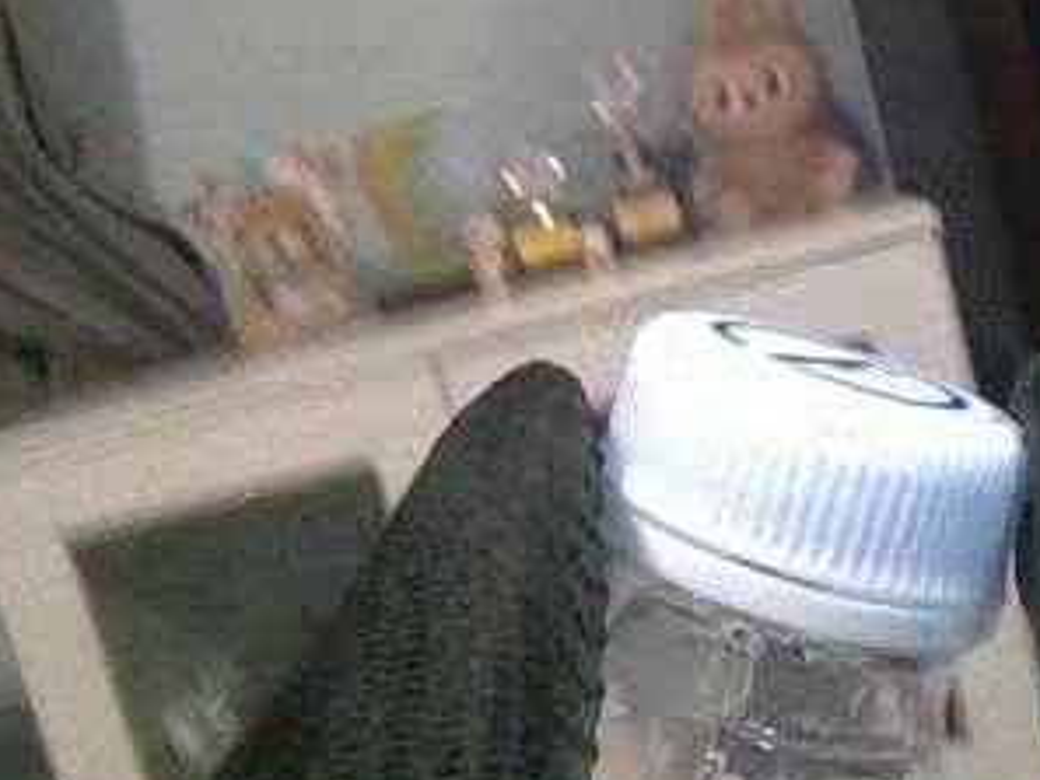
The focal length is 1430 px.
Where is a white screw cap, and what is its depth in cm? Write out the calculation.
Location: (807, 484)
Endpoints: (610, 434), (1013, 539)
Size in the image = √((1013 - 610)² + (539 - 434)²) = 416 px
True size ≈ 2.8 cm
Distance = focal length × true size / size in the image = 1430 × 2.8 / 416 = 9.6 cm
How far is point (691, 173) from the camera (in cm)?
122.5
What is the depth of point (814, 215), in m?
1.184
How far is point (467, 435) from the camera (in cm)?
9.2
